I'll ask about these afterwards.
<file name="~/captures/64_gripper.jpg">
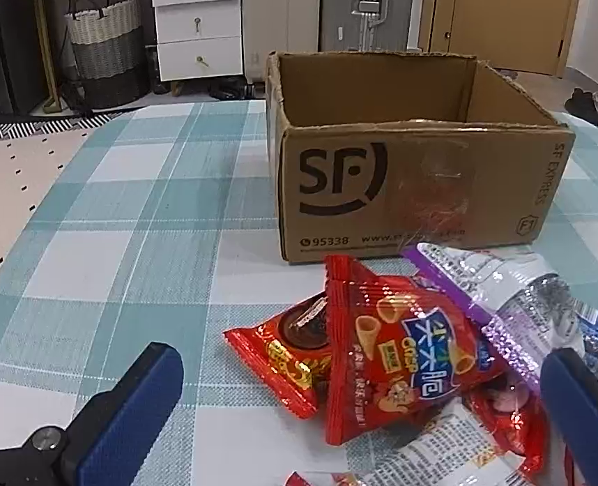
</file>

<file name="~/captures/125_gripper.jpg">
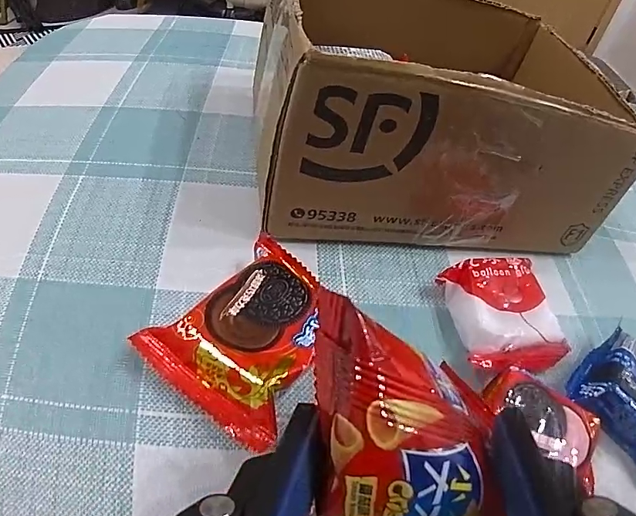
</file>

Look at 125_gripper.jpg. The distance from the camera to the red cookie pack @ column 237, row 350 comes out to nineteen centimetres.
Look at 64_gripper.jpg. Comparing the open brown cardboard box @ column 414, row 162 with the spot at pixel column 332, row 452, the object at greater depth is the open brown cardboard box @ column 414, row 162.
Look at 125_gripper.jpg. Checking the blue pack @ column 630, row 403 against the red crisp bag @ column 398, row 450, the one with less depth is the red crisp bag.
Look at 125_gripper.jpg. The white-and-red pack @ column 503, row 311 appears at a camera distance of twenty-four centimetres.
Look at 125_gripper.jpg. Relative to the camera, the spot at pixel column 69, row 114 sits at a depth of thirty-four centimetres.
